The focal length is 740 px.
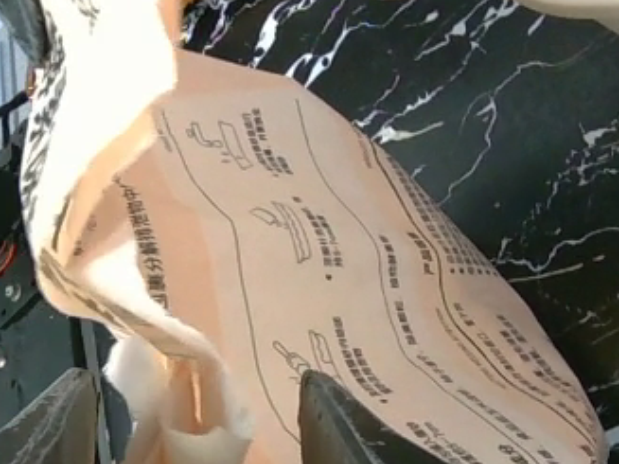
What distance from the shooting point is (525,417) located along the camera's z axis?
0.205m

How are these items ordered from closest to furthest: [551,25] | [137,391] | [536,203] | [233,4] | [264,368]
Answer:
[137,391] < [264,368] < [536,203] < [551,25] < [233,4]

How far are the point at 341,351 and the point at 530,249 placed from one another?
0.448 ft

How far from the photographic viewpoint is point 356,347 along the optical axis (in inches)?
7.96

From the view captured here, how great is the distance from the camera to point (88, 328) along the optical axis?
0.498 meters

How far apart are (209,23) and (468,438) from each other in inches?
15.93

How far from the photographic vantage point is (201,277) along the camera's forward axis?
192 millimetres

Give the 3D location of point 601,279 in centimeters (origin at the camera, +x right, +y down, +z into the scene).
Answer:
(10.6, 1.8, 28.6)

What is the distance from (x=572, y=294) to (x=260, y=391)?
15.9 cm

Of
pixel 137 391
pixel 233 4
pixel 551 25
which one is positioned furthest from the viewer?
pixel 233 4

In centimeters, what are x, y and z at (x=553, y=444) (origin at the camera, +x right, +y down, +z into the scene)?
(6.3, 5.6, 19.8)

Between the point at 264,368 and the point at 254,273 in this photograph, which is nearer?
the point at 264,368

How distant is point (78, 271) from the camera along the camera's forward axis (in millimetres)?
132

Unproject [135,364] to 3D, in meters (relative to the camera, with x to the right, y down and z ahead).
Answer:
(-0.033, 0.025, 0.138)

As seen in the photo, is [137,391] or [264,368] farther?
[264,368]

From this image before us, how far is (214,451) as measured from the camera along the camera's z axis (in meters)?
0.135

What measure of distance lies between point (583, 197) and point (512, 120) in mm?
52

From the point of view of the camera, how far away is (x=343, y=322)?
0.206 meters

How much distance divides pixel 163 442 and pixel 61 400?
2.7cm

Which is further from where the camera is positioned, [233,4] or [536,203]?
[233,4]

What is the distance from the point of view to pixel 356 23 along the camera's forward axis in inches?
16.80

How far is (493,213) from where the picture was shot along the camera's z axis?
1.066 feet

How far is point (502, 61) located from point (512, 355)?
0.170 meters
